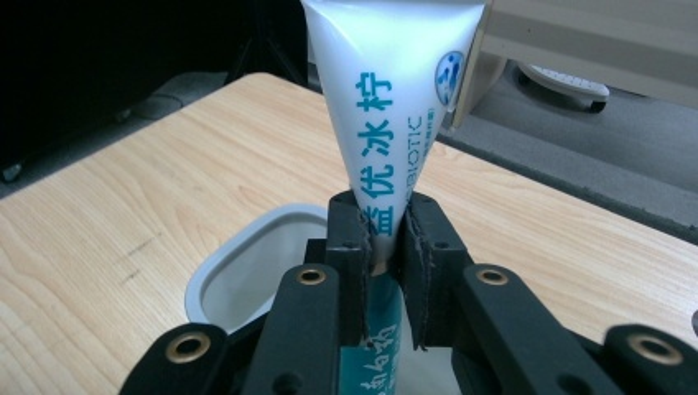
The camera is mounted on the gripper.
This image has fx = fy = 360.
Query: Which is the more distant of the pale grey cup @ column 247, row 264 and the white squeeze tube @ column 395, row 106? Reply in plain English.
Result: The pale grey cup is more distant.
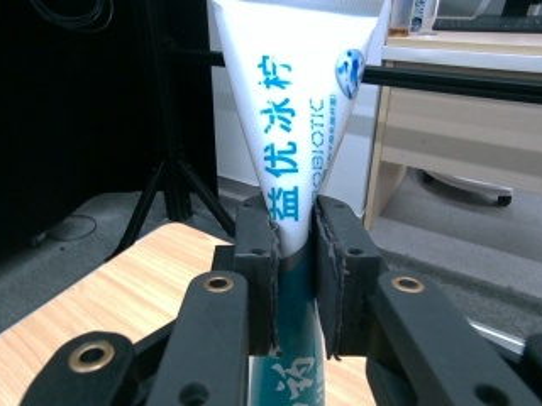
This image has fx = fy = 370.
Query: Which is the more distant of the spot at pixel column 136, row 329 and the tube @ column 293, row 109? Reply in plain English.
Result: The spot at pixel column 136, row 329 is more distant.
